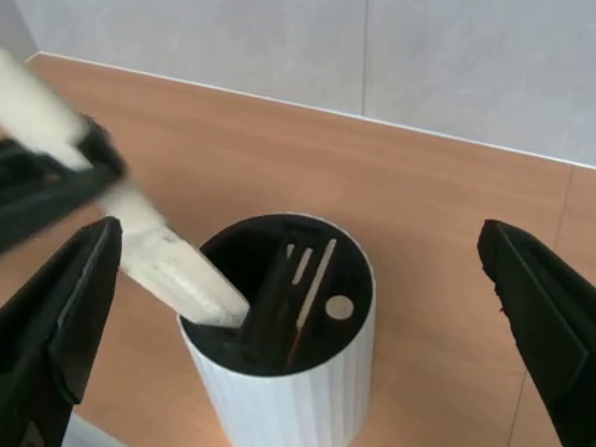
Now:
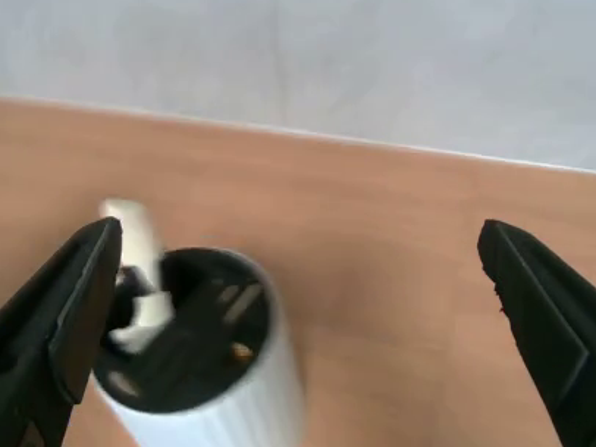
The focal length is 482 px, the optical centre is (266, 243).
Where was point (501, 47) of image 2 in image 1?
out of view
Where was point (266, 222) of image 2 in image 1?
[335, 213]
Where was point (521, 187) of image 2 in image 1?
out of view
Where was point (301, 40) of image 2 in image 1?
[394, 23]
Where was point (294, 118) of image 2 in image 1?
[373, 106]
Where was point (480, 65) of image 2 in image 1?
[595, 62]
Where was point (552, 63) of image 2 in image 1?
out of view
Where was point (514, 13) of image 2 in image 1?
out of view
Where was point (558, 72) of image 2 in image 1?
out of view
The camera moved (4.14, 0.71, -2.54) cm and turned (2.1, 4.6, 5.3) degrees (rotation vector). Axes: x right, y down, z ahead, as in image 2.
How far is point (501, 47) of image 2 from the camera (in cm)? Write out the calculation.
Match in image 1: out of view, so can't triangulate
Depth ≈ 58.6 cm
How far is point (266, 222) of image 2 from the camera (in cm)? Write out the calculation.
Match in image 1: (335, 213)
Lens distortion: small
Without the rotation = (335, 213) rotated by (-2.1, -4.6, -5.3) degrees = (294, 226)
Parallax in x = 294 - 266 = 28 px
Pixels from centre = 294 - 266 = 28 px
Depth = (focal length · move right - pixels from centre · move ahead) / parallax = (482 · 4.14 - 28 · (-2.54)) / 28 = (1995.48 - (-71.12)) / 28 = 2066.6 / 28 = 73.8 cm
